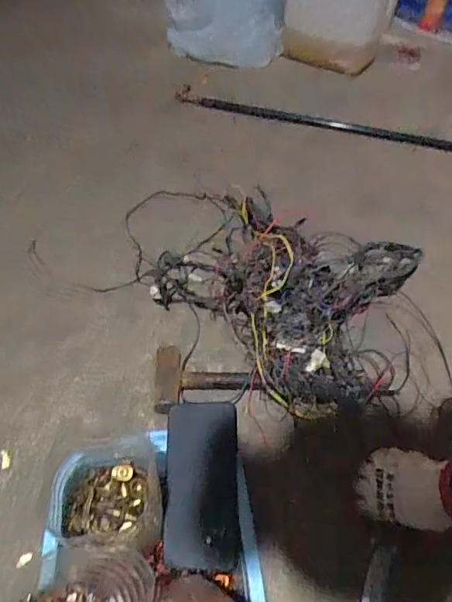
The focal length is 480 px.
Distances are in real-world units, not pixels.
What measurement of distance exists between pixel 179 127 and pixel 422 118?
0.87 m

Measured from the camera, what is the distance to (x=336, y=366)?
2.443ft

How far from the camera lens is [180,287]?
84.7 cm

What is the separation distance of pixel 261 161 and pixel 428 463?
2.750ft

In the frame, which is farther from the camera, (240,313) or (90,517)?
(240,313)

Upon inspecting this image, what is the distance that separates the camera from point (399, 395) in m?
0.75

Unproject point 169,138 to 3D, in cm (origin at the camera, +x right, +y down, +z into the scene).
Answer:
(-14.3, -41.0, 121.7)

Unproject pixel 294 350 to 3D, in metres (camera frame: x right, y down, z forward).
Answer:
(0.100, 0.073, 0.706)

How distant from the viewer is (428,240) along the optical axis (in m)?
0.94

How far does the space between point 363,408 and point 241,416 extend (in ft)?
0.59

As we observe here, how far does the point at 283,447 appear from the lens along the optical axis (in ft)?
2.30

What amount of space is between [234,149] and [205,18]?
14.43 inches

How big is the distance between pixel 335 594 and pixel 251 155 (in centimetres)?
94.6

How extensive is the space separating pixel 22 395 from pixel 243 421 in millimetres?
324

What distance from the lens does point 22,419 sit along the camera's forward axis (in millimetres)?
685

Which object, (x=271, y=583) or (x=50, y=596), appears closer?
(x=50, y=596)

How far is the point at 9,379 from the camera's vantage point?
715 millimetres

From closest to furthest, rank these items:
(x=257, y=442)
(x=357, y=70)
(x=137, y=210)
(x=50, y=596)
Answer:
(x=50, y=596), (x=257, y=442), (x=137, y=210), (x=357, y=70)

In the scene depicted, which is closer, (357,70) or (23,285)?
(23,285)

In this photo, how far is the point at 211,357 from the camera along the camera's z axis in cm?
76.2

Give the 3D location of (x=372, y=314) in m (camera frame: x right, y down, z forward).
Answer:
(0.249, 0.023, 0.823)

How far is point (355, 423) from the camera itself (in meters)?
0.71

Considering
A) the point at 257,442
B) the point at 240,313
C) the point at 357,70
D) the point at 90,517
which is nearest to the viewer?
the point at 90,517
